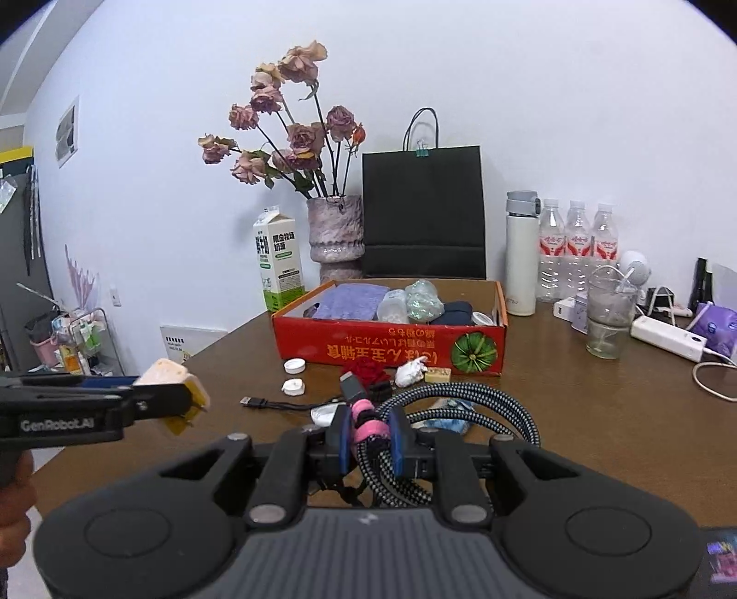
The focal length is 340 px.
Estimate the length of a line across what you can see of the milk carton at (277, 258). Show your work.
True span: about 9.1 cm
Edge pixels: (258, 261), (299, 255)
Apparent span = sqrt((299 - 258)^2 + (261 - 255)^2) = 41 px
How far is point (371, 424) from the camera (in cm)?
12.6
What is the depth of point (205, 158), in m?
0.645
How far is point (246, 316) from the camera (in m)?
1.062
